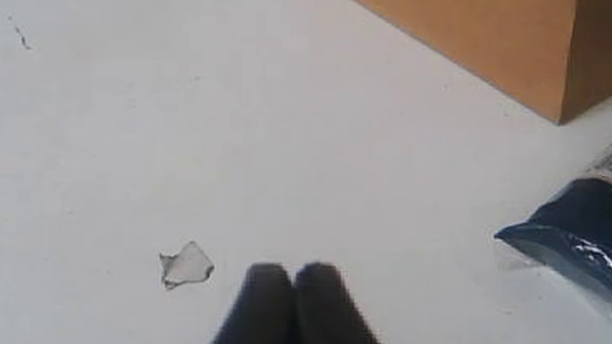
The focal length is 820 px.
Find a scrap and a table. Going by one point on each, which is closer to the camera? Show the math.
Scrap: pixel (187, 266), depth ≈ 32.1 cm
Table: pixel (2, 160), depth ≈ 38.7 cm
Depths: 32.1 < 38.7
Closer to the camera: scrap
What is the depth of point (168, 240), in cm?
33.3
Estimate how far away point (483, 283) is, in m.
0.299
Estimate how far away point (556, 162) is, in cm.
34.5
